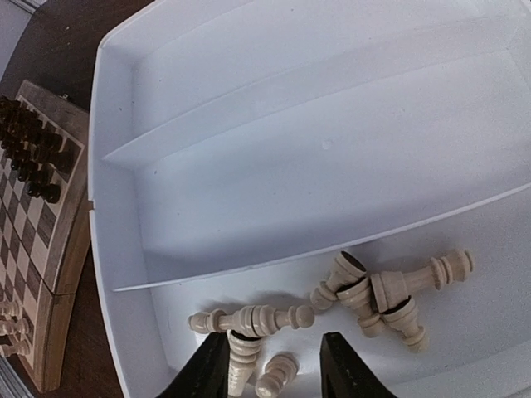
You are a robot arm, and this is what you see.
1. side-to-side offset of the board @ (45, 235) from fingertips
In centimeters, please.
Left: 19.0cm.
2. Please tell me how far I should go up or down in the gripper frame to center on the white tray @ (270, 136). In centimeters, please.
Up: 5.7cm.
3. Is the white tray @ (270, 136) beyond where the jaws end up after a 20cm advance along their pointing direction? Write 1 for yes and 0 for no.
0
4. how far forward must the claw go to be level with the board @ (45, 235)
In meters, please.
0.091m.
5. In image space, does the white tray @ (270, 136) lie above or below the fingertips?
Above.
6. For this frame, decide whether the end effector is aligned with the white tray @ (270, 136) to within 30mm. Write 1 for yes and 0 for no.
0
